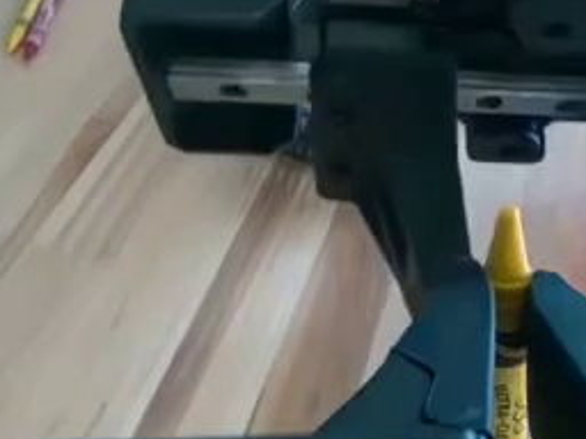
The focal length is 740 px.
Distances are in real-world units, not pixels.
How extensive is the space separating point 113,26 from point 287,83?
1.151 ft

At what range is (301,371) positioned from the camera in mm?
374

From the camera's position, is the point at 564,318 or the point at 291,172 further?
the point at 291,172

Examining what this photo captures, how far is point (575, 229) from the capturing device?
1.482ft

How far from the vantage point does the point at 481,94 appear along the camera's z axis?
17.2cm

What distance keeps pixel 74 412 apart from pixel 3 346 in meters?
0.045

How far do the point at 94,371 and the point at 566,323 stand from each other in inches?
12.23

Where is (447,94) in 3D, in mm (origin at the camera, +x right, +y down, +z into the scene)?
(32, -26, 150)

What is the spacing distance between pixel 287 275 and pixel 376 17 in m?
0.254

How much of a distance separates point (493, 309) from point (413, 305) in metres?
0.065

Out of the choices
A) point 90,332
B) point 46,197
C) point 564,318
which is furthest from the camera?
point 46,197

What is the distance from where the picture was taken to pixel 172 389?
362mm

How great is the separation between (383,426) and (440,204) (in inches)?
3.60

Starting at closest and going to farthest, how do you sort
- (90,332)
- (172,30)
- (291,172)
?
(172,30) → (90,332) → (291,172)

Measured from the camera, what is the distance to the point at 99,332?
1.230ft

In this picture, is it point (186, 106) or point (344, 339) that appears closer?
point (186, 106)

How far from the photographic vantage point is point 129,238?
406 millimetres

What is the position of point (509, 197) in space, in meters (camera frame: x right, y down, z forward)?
(0.138, -0.013, 0.459)

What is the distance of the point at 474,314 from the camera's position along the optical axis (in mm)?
85

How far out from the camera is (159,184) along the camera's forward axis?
429mm

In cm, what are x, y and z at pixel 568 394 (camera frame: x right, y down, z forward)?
(2.8, 1.8, 7.4)

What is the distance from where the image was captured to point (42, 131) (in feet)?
1.440

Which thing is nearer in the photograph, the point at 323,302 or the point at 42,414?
the point at 42,414
